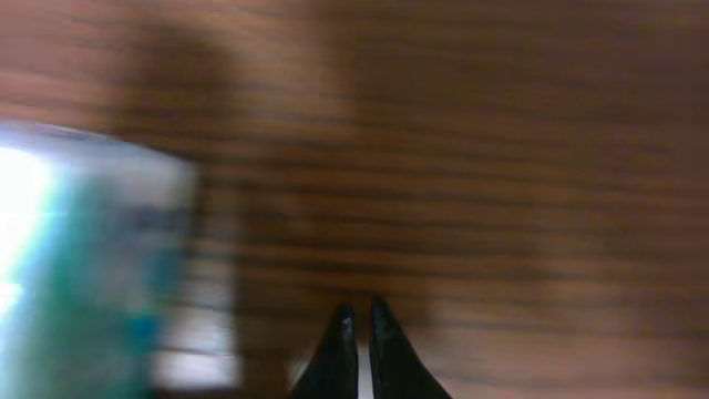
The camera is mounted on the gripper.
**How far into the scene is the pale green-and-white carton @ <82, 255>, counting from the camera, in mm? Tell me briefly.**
The depth at the pale green-and-white carton @ <82, 255> is 92 mm.

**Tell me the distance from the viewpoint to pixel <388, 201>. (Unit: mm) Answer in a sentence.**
Relative to the camera, pixel <388, 201> sits at a depth of 97 mm.

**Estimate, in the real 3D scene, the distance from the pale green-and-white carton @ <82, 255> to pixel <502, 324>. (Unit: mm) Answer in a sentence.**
The distance separating the pale green-and-white carton @ <82, 255> and pixel <502, 324> is roughly 114 mm.

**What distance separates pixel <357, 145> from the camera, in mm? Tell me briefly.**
Pixel <357, 145> lies at roughly 95 mm from the camera.

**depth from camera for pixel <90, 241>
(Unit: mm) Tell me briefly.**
The camera is separated from pixel <90, 241> by 92 mm.

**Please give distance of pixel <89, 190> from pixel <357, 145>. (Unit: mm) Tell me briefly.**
From pixel <89, 190> to pixel <357, 145> it is 70 mm.

